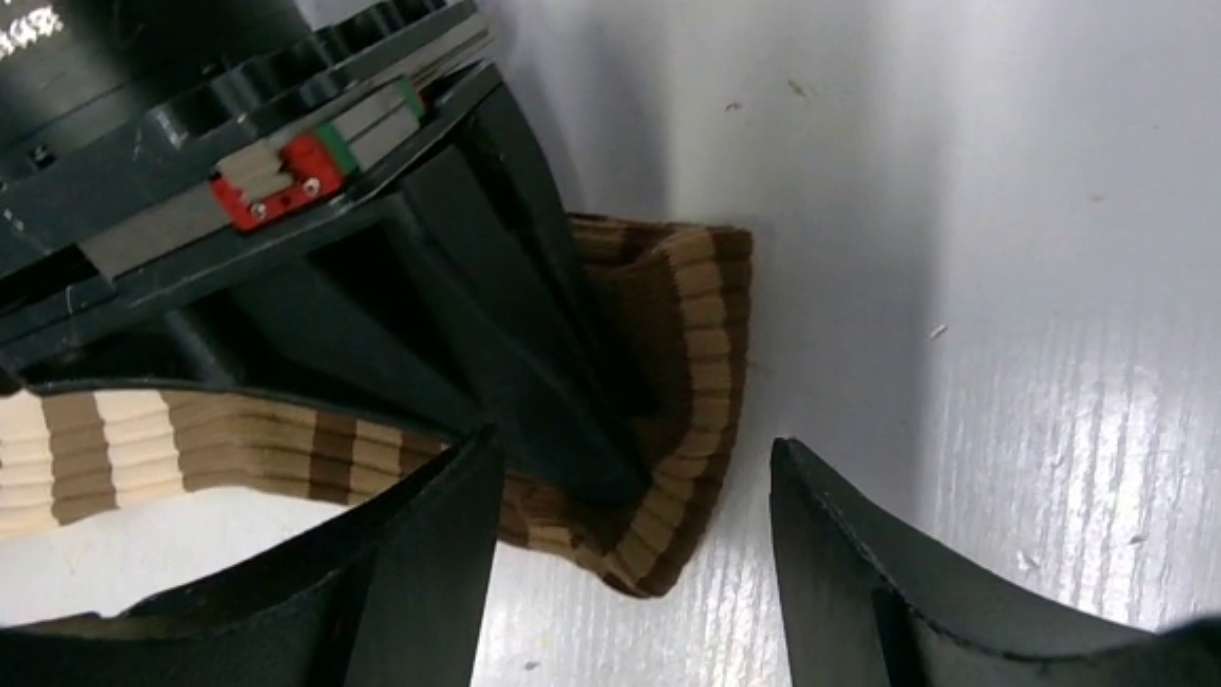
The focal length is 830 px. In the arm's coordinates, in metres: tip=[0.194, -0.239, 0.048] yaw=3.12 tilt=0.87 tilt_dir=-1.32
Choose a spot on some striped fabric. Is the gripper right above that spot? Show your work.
Striped fabric: at (74, 455)
Spot straight below the gripper: (678, 432)
Error right in the image ≈ -0.179 m
Error up in the image ≈ -0.017 m
Image right, in the arm's axes = (cos(yaw), sin(yaw)) = (cos(3.12), sin(3.12)) = (-1.000, 0.022)
Image up, in the arm's axes = (-sin(yaw), cos(yaw)) = (-0.022, -1.000)
Move = error right * image right + error up * image up = -0.179 * (-1.000, 0.022) + (-0.017) * (-0.022, -1.000) = (0.179, 0.013) m
New position = tip + move = (0.194, -0.239) + (0.179, 0.013) = (0.373, -0.226) m
Distance to move = sqrt(0.179^2 + 0.013^2) = 0.179 m
Lined up (within 0.02 m)? 0.179 >= 0.02, so no
